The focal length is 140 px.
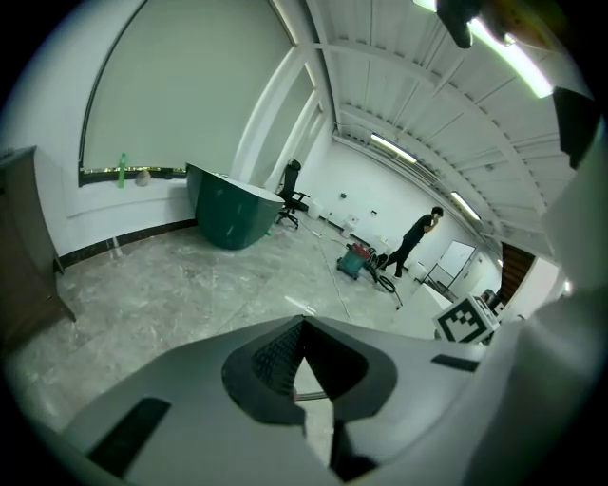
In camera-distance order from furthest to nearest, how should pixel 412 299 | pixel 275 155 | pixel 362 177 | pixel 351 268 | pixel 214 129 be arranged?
pixel 362 177 → pixel 275 155 → pixel 351 268 → pixel 412 299 → pixel 214 129

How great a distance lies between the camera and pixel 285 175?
250.5 centimetres

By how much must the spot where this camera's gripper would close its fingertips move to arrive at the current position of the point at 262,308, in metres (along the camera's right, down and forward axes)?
(-0.292, 0.398, 0.838)

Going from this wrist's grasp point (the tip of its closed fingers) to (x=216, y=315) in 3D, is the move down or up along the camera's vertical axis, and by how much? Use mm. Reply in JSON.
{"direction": "down", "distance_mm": 369}

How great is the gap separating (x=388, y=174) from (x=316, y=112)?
289.2cm

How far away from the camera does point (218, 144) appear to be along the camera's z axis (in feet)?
4.122

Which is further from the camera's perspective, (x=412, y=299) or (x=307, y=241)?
(x=307, y=241)

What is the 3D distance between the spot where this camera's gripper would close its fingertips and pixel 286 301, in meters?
1.089

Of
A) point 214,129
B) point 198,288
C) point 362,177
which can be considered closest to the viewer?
point 198,288

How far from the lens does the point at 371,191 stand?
14.045 feet

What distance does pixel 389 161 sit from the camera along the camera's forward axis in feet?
11.549

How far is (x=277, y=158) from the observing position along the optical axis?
96.34 inches

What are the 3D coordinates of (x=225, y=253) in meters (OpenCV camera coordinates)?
(-0.726, 0.080, 1.254)

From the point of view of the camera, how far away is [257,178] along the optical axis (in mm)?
2312

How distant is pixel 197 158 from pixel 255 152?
30.46 inches

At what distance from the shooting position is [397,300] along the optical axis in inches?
81.52

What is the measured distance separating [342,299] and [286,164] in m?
2.506

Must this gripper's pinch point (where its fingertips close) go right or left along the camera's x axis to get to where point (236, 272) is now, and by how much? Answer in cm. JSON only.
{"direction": "left", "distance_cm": 56.2}

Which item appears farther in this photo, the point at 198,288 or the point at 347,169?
the point at 347,169

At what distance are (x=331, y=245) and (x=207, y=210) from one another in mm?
2386

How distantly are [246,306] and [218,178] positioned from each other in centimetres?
86.8

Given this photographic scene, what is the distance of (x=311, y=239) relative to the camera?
8.798 ft

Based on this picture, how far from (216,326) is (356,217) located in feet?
14.838

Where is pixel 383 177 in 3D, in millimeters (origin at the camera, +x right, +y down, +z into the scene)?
(2607, -2195, 4048)

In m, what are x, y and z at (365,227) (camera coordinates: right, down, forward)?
(2.137, -0.622, 4.665)

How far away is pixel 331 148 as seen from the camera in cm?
423.6

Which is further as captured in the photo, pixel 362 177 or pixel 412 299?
pixel 362 177
